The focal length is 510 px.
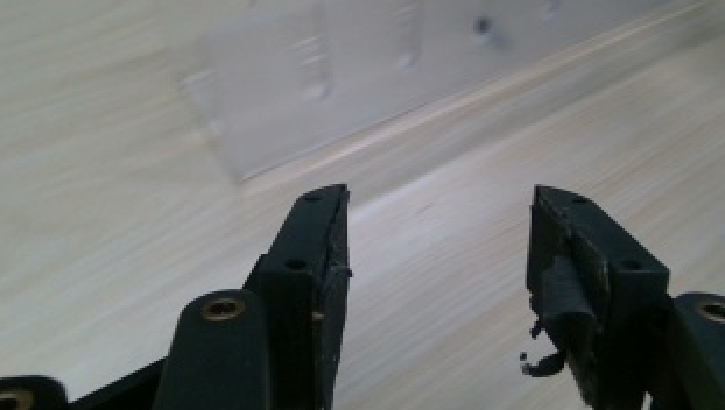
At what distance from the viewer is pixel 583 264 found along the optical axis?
81 millimetres

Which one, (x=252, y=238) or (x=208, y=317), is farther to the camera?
(x=252, y=238)

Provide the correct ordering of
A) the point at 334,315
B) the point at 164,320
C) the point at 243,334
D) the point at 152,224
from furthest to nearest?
the point at 152,224, the point at 164,320, the point at 334,315, the point at 243,334

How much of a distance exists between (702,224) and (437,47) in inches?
5.09

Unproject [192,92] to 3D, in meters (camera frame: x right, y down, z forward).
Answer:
(-0.075, -0.050, 0.229)

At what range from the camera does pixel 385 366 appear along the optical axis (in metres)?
0.161

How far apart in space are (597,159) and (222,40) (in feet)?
0.522

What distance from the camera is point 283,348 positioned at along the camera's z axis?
0.248ft

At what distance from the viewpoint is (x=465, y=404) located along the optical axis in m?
0.154

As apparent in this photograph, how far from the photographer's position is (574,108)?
232mm

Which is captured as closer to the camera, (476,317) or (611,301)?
(611,301)

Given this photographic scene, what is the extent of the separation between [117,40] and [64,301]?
13.7cm

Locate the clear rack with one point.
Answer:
(371,64)

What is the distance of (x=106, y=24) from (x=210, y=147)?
0.102 metres

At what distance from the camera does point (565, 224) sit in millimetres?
88

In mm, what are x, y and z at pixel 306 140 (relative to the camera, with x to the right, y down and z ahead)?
(-22, -25, 203)

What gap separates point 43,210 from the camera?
193 millimetres

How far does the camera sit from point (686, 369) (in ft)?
0.203
